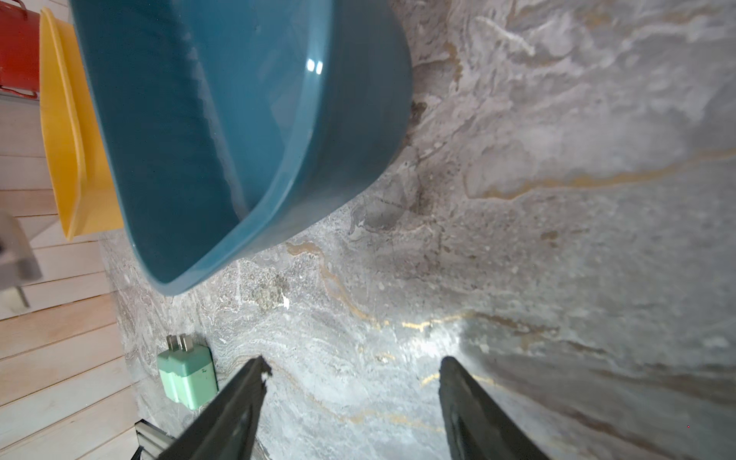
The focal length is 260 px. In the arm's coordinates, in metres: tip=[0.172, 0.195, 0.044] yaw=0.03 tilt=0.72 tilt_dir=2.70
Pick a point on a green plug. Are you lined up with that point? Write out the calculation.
Green plug: pixel (185, 361)
Where the gripper would land if it went straight down: (402, 332)
Gap right in the image: about -0.210 m
Gap up in the image: about -0.091 m
Image right, in the arm's axes = (cos(yaw), sin(yaw)) = (cos(0.03), sin(0.03)) = (1.000, 0.030)
Image up, in the arm's axes = (-sin(yaw), cos(yaw)) = (-0.030, 1.000)
Move = gap right * image right + gap up * image up = -0.210 * (1.000, 0.030) + (-0.091) * (-0.030, 1.000) = (-0.207, -0.097) m
Goal = tip + move = (0.172, 0.195) + (-0.207, -0.097) = (-0.035, 0.098) m
Distance to move = sqrt((-0.207)^2 + (-0.097)^2) = 0.229 m
Lined up (within 0.02 m)? 0.229 >= 0.02, so no
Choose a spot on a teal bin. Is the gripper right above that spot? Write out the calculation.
Teal bin: pixel (251, 99)
Where the gripper would land if it went straight down: (402, 332)
Gap right in the image: about -0.109 m
Gap up in the image: about 0.114 m
Image right, in the arm's axes = (cos(yaw), sin(yaw)) = (cos(0.03), sin(0.03)) = (1.000, 0.030)
Image up, in the arm's axes = (-sin(yaw), cos(yaw)) = (-0.030, 1.000)
Move = gap right * image right + gap up * image up = -0.109 * (1.000, 0.030) + 0.114 * (-0.030, 1.000) = (-0.112, 0.111) m
Goal = tip + move = (0.172, 0.195) + (-0.112, 0.111) = (0.060, 0.306) m
Distance to move = sqrt((-0.112)^2 + 0.111^2) = 0.158 m
Lined up (within 0.02 m)? 0.158 >= 0.02, so no
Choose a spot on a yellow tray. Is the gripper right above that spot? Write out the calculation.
Yellow tray: pixel (85, 197)
Where the gripper would land if it went straight down: (402, 332)
Gap right in the image: about -0.277 m
Gap up in the image: about 0.052 m
Image right, in the arm's axes = (cos(yaw), sin(yaw)) = (cos(0.03), sin(0.03)) = (1.000, 0.030)
Image up, in the arm's axes = (-sin(yaw), cos(yaw)) = (-0.030, 1.000)
Move = gap right * image right + gap up * image up = -0.277 * (1.000, 0.030) + 0.052 * (-0.030, 1.000) = (-0.279, 0.044) m
Goal = tip + move = (0.172, 0.195) + (-0.279, 0.044) = (-0.107, 0.239) m
Distance to move = sqrt((-0.279)^2 + 0.044^2) = 0.282 m
Lined up (within 0.02 m)? 0.282 >= 0.02, so no
